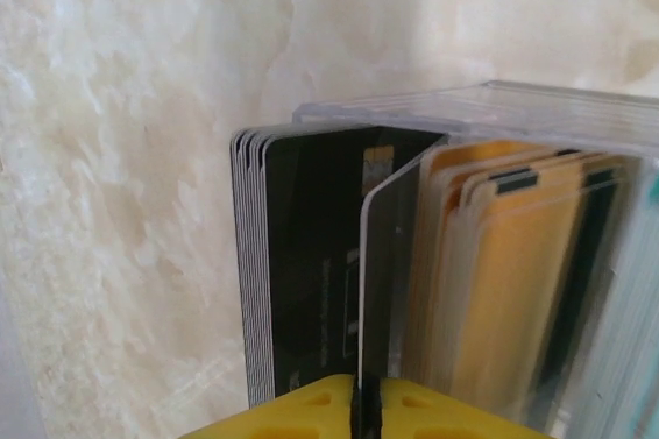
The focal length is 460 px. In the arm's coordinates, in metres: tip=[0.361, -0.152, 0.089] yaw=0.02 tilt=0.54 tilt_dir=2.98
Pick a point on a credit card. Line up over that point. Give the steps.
Credit card: pixel (385, 240)
Spot straight below the gripper: (483, 265)
Gap right in the picture ≈ 0.002 m
Gap up in the picture ≈ 0.034 m
Picture right, in the arm's axes = (cos(yaw), sin(yaw)) = (cos(0.02), sin(0.02)) = (1.000, 0.020)
Picture up, in the arm's axes = (-sin(yaw), cos(yaw)) = (-0.020, 1.000)
Move = gap right * picture right + gap up * picture up = 0.002 * (1.000, 0.020) + 0.034 * (-0.020, 1.000) = (0.001, 0.034) m
Goal = tip + move = (0.361, -0.152) + (0.001, 0.034) = (0.362, -0.118) m
Distance to move = sqrt(0.001^2 + 0.034^2) = 0.034 m
Lined up already (within 0.02 m)? 0.034 >= 0.02, so no
